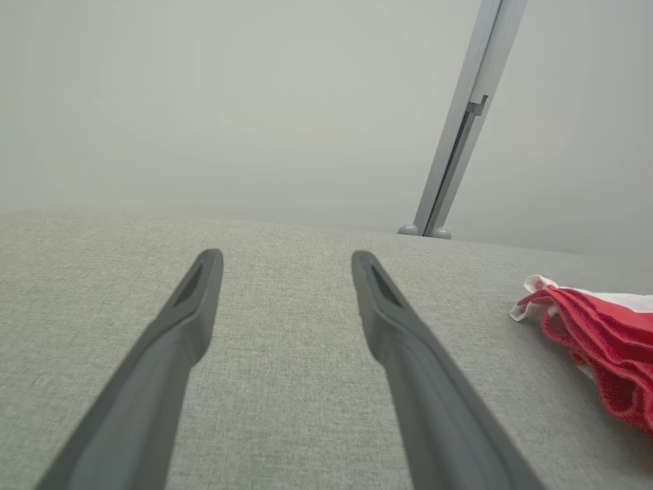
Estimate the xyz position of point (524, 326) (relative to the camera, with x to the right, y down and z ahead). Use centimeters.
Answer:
(15.7, 6.5, 28.5)

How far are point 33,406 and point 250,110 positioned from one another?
21.70 inches

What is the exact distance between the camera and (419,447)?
0.210 feet

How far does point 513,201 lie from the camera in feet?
2.360

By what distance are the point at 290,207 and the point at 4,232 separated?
1.553 feet

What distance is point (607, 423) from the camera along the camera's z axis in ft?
0.706

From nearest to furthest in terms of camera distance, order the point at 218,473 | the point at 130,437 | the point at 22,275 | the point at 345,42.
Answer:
1. the point at 130,437
2. the point at 218,473
3. the point at 22,275
4. the point at 345,42

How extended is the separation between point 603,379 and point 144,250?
1.186 ft

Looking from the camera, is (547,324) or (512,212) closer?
(547,324)

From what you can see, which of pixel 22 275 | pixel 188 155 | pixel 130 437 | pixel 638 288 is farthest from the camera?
pixel 188 155

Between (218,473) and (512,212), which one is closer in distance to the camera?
(218,473)

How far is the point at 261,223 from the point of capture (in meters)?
0.406

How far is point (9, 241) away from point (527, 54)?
0.766 metres

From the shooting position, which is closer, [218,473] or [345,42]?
[218,473]

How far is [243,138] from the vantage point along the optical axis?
631 mm

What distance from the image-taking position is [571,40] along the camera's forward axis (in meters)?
0.567

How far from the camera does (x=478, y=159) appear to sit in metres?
0.672

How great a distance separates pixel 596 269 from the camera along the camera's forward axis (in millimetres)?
412

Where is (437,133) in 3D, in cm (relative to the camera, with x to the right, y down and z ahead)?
(20.3, -20.6, 64.1)

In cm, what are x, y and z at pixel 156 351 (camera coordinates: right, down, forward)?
(-3.4, 2.1, 6.6)

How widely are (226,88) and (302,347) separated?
0.523 m

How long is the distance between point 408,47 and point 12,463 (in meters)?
0.665

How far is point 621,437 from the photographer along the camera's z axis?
0.208m
